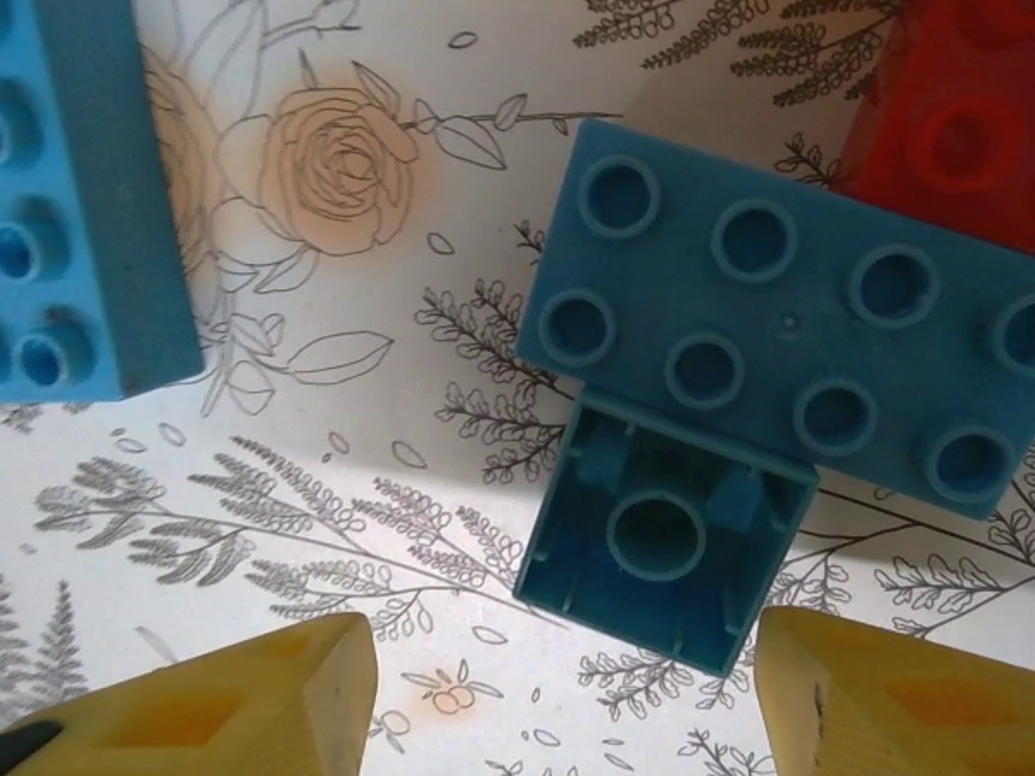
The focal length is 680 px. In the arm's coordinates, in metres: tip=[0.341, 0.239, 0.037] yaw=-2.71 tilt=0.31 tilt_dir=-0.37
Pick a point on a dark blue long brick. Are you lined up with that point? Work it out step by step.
Dark blue long brick: at (811, 359)
Going straight down, the gripper lands at: (566, 639)
Gap right in the image: about 0.030 m
Gap up in the image: about 0.040 m
Image right, in the arm's axes = (cos(yaw), sin(yaw)) = (cos(-2.71), sin(-2.71)) = (-0.908, -0.418)
Image up, in the arm's axes = (-sin(yaw), cos(yaw)) = (0.418, -0.908)
Move = gap right * image right + gap up * image up = 0.030 * (-0.908, -0.418) + 0.040 * (0.418, -0.908) = (-0.011, -0.049) m
New position = tip + move = (0.341, 0.239) + (-0.011, -0.049) = (0.330, 0.190) m
Length of the move = sqrt((-0.011)^2 + (-0.049)^2) = 0.050 m
Lined up (within 0.02 m)? 0.050 >= 0.02, so no
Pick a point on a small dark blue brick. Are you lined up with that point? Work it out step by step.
Small dark blue brick: at (664, 542)
Going straight down, the gripper lands at: (566, 639)
Gap right in the image: about 0.013 m
Gap up in the image: about 0.013 m
Image right, in the arm's axes = (cos(yaw), sin(yaw)) = (cos(-2.71), sin(-2.71)) = (-0.908, -0.418)
Image up, in the arm's axes = (-sin(yaw), cos(yaw)) = (0.418, -0.908)
Move = gap right * image right + gap up * image up = 0.013 * (-0.908, -0.418) + 0.013 * (0.418, -0.908) = (-0.006, -0.017) m
New position = tip + move = (0.341, 0.239) + (-0.006, -0.017) = (0.335, 0.222) m
Length of the move = sqrt((-0.006)^2 + (-0.017)^2) = 0.018 m
Lined up (within 0.02 m)? 0.018 < 0.02, so yes
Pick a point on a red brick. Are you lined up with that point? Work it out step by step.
Red brick: at (1001, 111)
Going straight down, the gripper lands at: (566, 639)
Gap right in the image: about 0.048 m
Gap up in the image: about 0.067 m
Image right, in the arm's axes = (cos(yaw), sin(yaw)) = (cos(-2.71), sin(-2.71)) = (-0.908, -0.418)
Image up, in the arm's axes = (-sin(yaw), cos(yaw)) = (0.418, -0.908)
Move = gap right * image right + gap up * image up = 0.048 * (-0.908, -0.418) + 0.067 * (0.418, -0.908) = (-0.016, -0.081) m
New position = tip + move = (0.341, 0.239) + (-0.016, -0.081) = (0.325, 0.158) m
Length of the move = sqrt((-0.016)^2 + (-0.081)^2) = 0.083 m
Lined up (within 0.02 m)? 0.083 >= 0.02, so no
